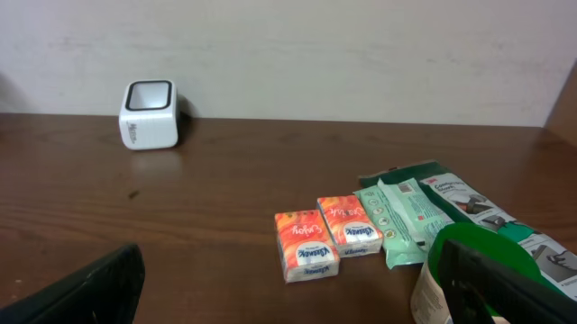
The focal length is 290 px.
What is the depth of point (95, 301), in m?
0.074
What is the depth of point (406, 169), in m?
0.447
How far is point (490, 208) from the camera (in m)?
0.351
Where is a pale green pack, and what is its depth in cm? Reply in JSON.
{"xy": [409, 220], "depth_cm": 32.4}
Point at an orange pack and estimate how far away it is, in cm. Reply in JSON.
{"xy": [309, 256], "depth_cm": 27.6}
